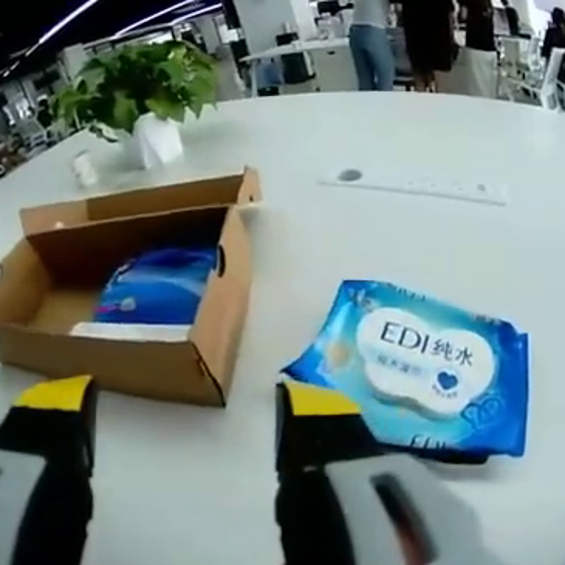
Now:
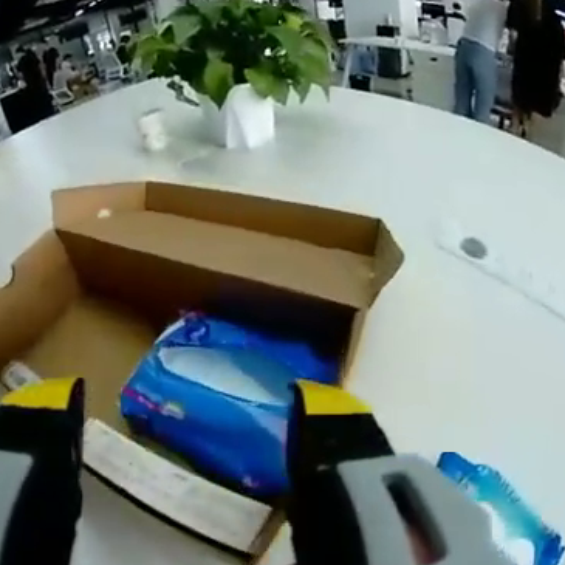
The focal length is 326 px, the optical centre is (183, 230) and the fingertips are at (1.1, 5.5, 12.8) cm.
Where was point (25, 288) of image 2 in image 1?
[13, 282]
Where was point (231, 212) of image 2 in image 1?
[151, 201]
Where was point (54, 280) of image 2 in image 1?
[32, 276]
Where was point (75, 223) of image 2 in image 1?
[39, 230]
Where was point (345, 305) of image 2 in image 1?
[219, 208]
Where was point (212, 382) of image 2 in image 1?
[148, 277]
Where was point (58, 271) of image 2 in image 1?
[33, 268]
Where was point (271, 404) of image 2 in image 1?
[189, 275]
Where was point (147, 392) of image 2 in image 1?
[109, 302]
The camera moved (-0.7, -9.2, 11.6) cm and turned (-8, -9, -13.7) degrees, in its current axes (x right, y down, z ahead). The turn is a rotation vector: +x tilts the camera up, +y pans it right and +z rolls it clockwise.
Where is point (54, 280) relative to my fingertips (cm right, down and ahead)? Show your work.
In image 1: (32, 276)
Lens distortion: large, but it has little effect on this depth
With the camera's turn undone = (32, 276) rotated by (8, 9, 13.7) degrees = (90, 200)
Shift in y = 200 - 280 = -80 px
Pixels from centre = 200 - 230 = -30 px
Depth = (focal length * move down - pixels from centre * move ahead) / shift = (326 * (-9.2) - (-30) * 11.6) / (-80) = (-2999.2 - (-348)) / (-80) = -2651.2 / (-80) = 33.1 cm
Right of the camera ~ -13.9 cm
Down from the camera ~ 5.5 cm
Offset = (right, down, depth) - fingertips = (-13.9, 5.5, 33.1) - (1.1, 5.5, 12.8) = (-15.0, 0.0, 20.3) cm
Between the fingers? no
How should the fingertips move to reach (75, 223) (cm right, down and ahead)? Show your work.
In image 1: (39, 230)
Lens distortion: small
With the camera's turn undone = (39, 230) rotated by (8, 9, 13.7) degrees = (104, 159)
Shift in y = 159 - 223 = -64 px
Pixels from centre = 159 - 230 = -71 px
Depth = (focal length * move down - pixels from centre * move ahead) / shift = (326 * (-9.2) - (-71) * 11.6) / (-64) = (-2999.2 - (-823.6)) / (-64) = -2175.6 / (-64) = 34.0 cm
Right of the camera ~ -11.8 cm
Down from the camera ~ -0.7 cm
Offset = (right, down, depth) - fingertips = (-11.8, -0.7, 34.0) - (1.1, 5.5, 12.8) = (-12.9, -6.2, 21.2) cm
Between the fingers? no
